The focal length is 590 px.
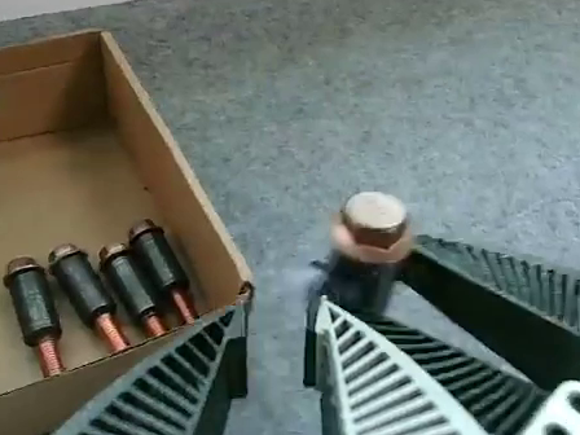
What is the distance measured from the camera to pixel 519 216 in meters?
0.397

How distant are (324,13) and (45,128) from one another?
0.251 m

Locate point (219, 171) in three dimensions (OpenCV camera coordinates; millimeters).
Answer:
(-43, -28, 357)

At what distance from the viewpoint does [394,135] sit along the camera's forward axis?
416 millimetres

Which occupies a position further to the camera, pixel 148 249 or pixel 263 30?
pixel 263 30

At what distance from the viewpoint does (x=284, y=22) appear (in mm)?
461

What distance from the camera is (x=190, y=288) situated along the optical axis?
286mm

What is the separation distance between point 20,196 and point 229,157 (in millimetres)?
123

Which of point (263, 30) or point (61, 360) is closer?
point (61, 360)

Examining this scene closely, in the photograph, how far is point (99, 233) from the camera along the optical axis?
307 millimetres

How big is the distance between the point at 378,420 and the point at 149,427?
0.035 m

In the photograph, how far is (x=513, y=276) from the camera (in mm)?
154

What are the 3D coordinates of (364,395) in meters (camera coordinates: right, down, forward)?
(0.012, 0.028, 0.093)

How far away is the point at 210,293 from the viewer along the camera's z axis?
27.5 centimetres

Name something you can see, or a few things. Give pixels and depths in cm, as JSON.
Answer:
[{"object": "bolt", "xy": [370, 234], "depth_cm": 13.7}]

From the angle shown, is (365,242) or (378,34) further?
(378,34)

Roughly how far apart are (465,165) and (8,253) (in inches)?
11.65

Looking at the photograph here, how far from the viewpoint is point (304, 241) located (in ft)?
1.121
